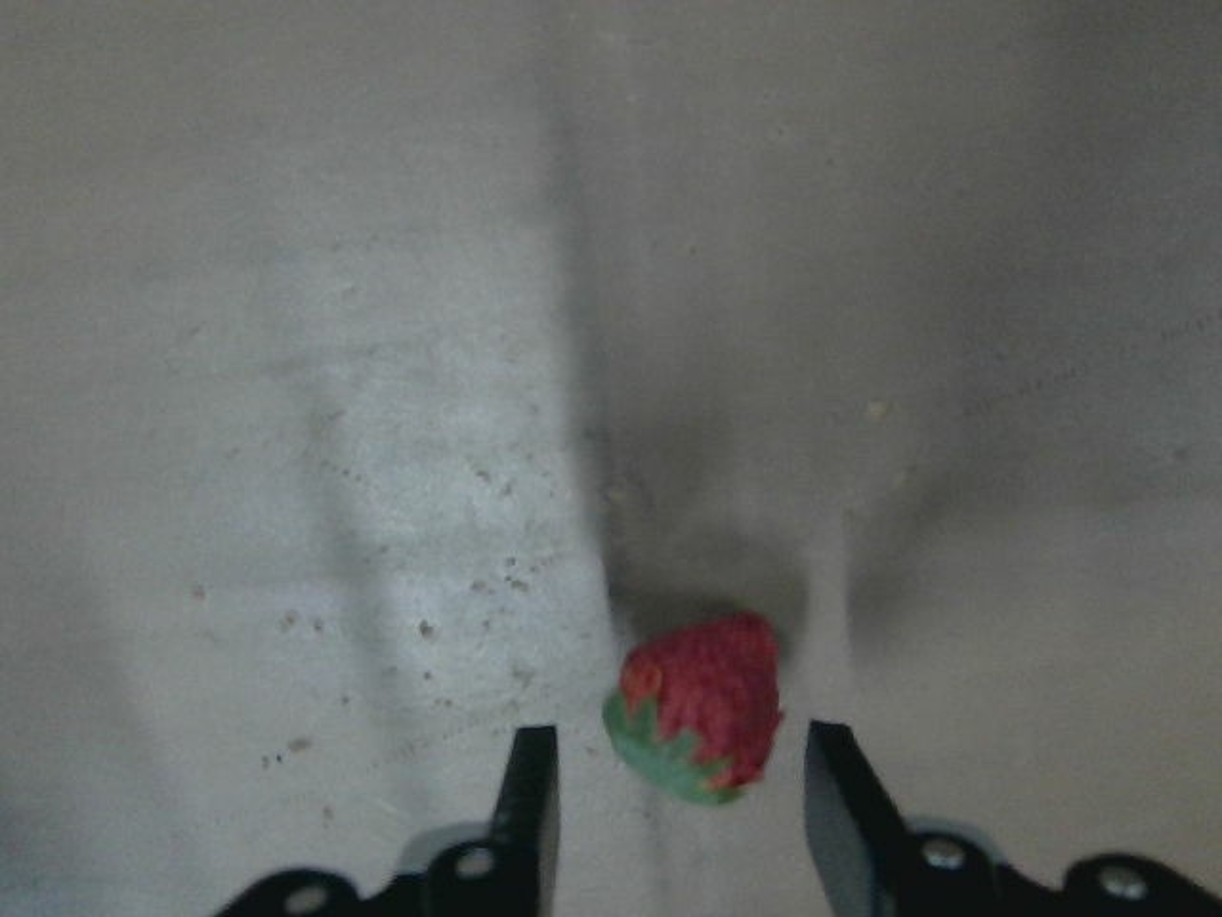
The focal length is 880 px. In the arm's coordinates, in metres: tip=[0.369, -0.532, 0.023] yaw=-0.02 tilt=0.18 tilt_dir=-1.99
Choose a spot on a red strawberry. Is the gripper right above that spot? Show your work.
Red strawberry: at (694, 717)
Going straight down, the gripper lands at: (682, 784)
Offset right in the picture ≈ 0.003 m
Offset up in the picture ≈ 0.013 m
Picture right, in the arm's axes = (cos(yaw), sin(yaw)) = (cos(-0.02), sin(-0.02)) = (1.000, -0.020)
Picture up, in the arm's axes = (-sin(yaw), cos(yaw)) = (0.020, 1.000)
Move = offset right × picture right + offset up × picture up = 0.003 × (1.000, -0.020) + 0.013 × (0.020, 1.000) = (0.003, 0.013) m
Target = tip + move = (0.369, -0.532) + (0.003, 0.013) = (0.372, -0.519) m
Length of the move = √(0.003² + 0.013²) = 0.013 m
Lined up (within 0.02 m)? 0.013 < 0.02, so yes
